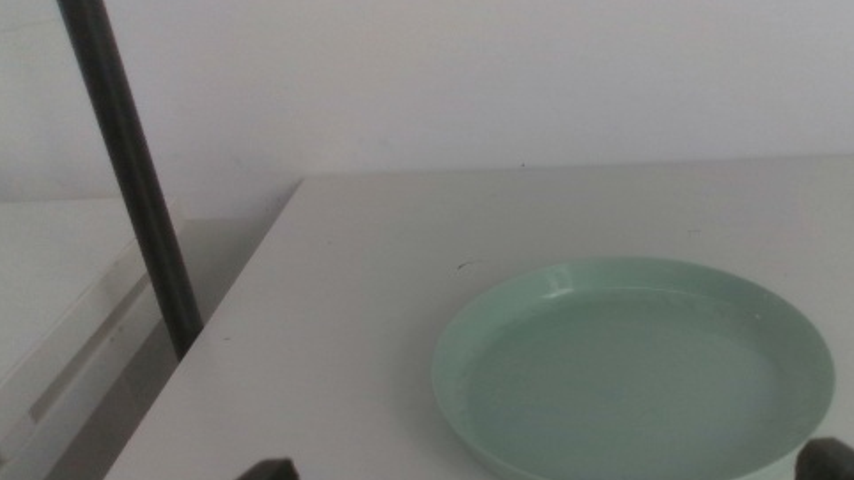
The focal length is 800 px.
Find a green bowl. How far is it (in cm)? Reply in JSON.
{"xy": [635, 379], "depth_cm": 40.0}
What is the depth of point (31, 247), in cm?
56.9
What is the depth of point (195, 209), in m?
0.677
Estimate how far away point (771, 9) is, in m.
0.574
